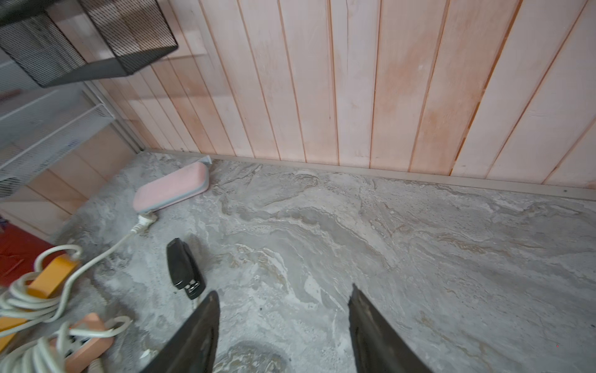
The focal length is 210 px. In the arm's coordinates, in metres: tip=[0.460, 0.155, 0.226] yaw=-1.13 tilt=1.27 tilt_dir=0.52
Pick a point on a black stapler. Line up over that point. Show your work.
Black stapler: pixel (187, 278)
Going straight down, the gripper lands at: (332, 369)
Offset right in the image: about -0.197 m
Offset up in the image: about 0.097 m
Image right, in the arm's axes = (cos(yaw), sin(yaw)) = (cos(-1.13), sin(-1.13)) = (0.427, -0.904)
Image up, in the arm's axes = (-sin(yaw), cos(yaw)) = (0.904, 0.427)
Move = offset right * image right + offset up * image up = -0.197 * (0.427, -0.904) + 0.097 * (0.904, 0.427) = (0.004, 0.220) m
New position = tip + move = (0.460, 0.155) + (0.004, 0.220) = (0.464, 0.375) m
Length of the move = sqrt(0.004^2 + 0.220^2) = 0.220 m
Lined up before moving (within 0.02 m)? 0.220 >= 0.02, so no
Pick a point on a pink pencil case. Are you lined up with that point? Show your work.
Pink pencil case: pixel (185, 183)
Going straight down, the gripper lands at: (332, 369)
Offset right in the image: about -0.280 m
Offset up in the image: about 0.304 m
Image right, in the arm's axes = (cos(yaw), sin(yaw)) = (cos(-1.13), sin(-1.13)) = (0.427, -0.904)
Image up, in the arm's axes = (-sin(yaw), cos(yaw)) = (0.904, 0.427)
Move = offset right * image right + offset up * image up = -0.280 * (0.427, -0.904) + 0.304 * (0.904, 0.427) = (0.155, 0.383) m
New position = tip + move = (0.460, 0.155) + (0.155, 0.383) = (0.615, 0.538) m
Length of the move = sqrt(0.155^2 + 0.383^2) = 0.413 m
Lined up (within 0.02 m)? 0.413 >= 0.02, so no
